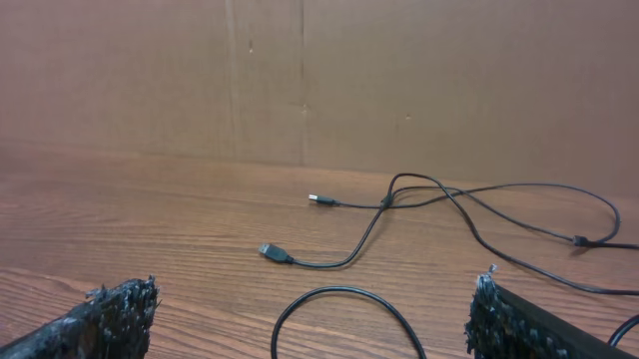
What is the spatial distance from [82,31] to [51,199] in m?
0.361

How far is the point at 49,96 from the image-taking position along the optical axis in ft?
2.411

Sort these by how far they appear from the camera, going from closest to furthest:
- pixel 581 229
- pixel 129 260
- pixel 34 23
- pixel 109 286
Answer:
pixel 109 286 → pixel 129 260 → pixel 581 229 → pixel 34 23

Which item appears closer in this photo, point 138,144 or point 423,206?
point 423,206

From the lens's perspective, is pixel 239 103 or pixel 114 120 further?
pixel 114 120

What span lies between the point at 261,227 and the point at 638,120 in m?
0.606

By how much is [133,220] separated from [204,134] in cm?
26.4

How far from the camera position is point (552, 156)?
1.801 ft

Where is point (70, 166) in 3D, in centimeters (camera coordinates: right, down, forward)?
(-50.9, -2.5, 66.3)

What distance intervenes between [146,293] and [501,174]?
621 millimetres

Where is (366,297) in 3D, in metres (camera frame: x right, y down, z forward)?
(0.053, 0.126, 0.340)

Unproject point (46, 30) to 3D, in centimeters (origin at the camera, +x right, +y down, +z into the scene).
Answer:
(-56.7, -31.0, 67.3)

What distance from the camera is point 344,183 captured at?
0.584 meters

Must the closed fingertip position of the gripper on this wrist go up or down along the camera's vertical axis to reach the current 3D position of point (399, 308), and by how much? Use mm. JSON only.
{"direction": "down", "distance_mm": 97}

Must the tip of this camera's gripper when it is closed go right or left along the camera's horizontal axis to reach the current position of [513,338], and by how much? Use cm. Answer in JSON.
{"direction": "right", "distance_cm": 4.8}

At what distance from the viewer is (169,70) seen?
646mm

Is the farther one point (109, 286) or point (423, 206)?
point (423, 206)

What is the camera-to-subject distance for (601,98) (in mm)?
503

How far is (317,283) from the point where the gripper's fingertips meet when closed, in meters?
0.276

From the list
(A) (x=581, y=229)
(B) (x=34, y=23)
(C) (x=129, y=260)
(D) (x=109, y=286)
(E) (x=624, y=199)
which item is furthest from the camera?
(B) (x=34, y=23)

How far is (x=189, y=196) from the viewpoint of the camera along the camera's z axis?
54.2 centimetres

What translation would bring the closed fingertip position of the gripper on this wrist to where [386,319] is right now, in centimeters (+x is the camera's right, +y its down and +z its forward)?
(6.9, 10.3, 21.9)

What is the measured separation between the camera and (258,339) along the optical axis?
29.3 cm

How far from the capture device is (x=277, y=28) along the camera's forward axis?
22.49 inches

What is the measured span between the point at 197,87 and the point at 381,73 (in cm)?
36.3

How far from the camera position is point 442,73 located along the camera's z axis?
540 mm

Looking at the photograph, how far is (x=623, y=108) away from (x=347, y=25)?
0.454 m
